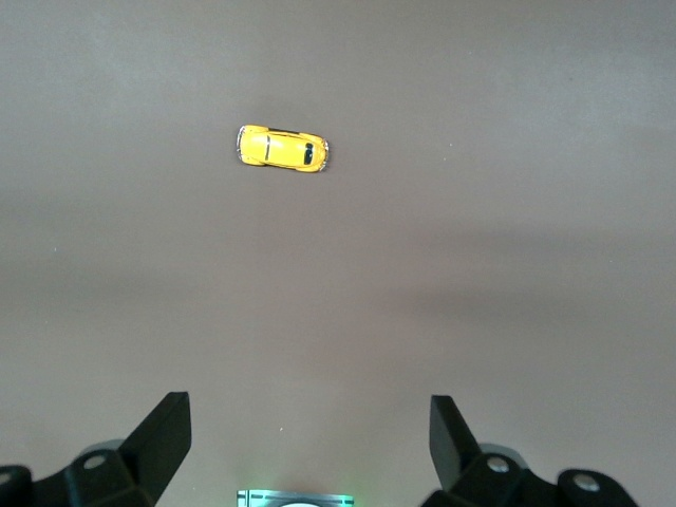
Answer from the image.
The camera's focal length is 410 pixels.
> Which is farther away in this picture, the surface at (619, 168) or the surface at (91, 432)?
the surface at (91, 432)
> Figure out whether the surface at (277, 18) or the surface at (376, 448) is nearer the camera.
the surface at (277, 18)
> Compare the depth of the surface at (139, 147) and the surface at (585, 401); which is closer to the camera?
the surface at (139, 147)
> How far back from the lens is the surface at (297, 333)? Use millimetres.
595 mm
